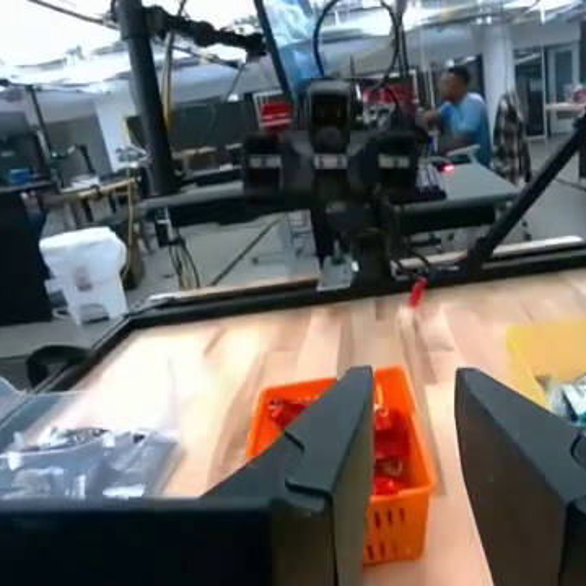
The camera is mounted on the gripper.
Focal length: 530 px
* **the orange bin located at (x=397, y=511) offset from the gripper tips along pointing direction:** 132 mm
